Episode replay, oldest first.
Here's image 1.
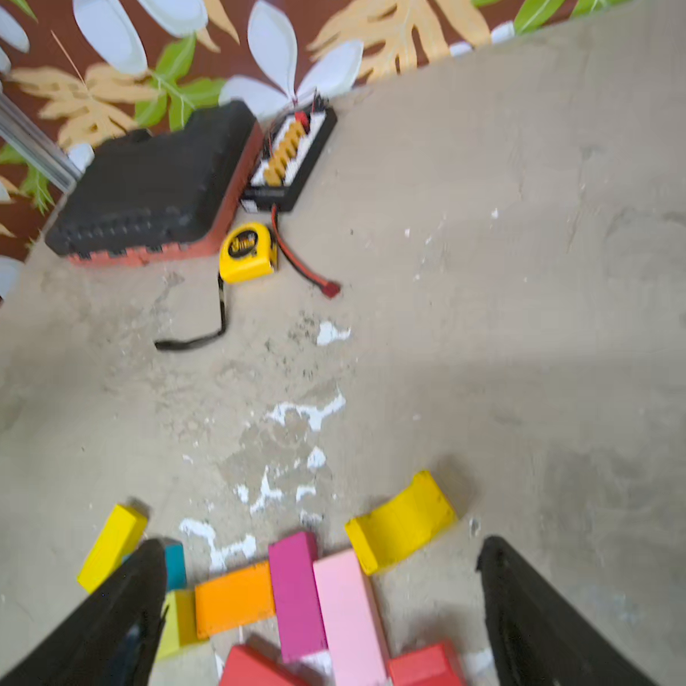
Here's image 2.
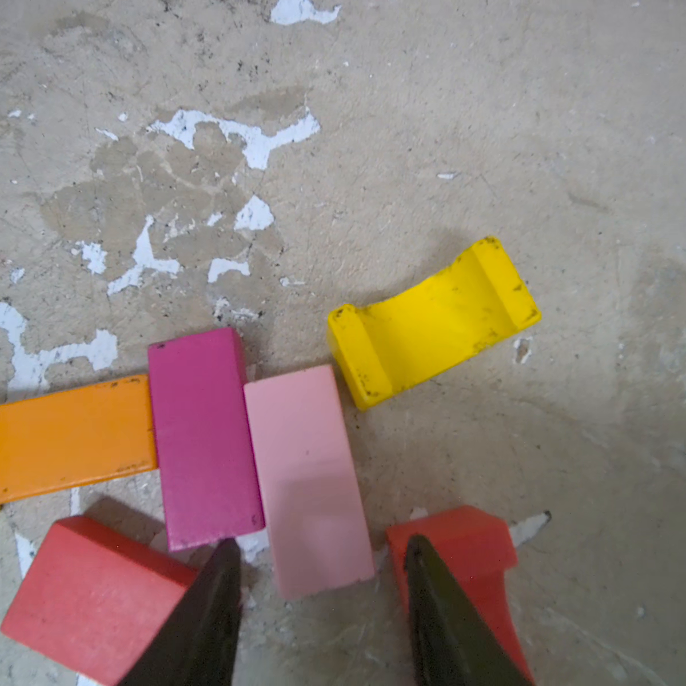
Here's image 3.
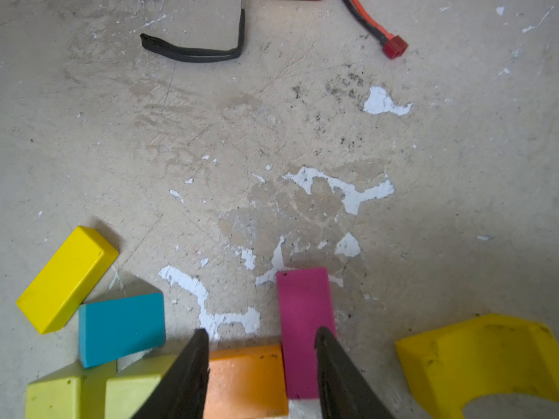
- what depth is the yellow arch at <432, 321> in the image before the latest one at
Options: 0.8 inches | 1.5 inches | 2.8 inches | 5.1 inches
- 5.1 inches
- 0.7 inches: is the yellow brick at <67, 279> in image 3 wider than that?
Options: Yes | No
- Yes
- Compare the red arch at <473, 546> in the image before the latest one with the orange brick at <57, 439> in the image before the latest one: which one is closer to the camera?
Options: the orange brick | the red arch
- the red arch
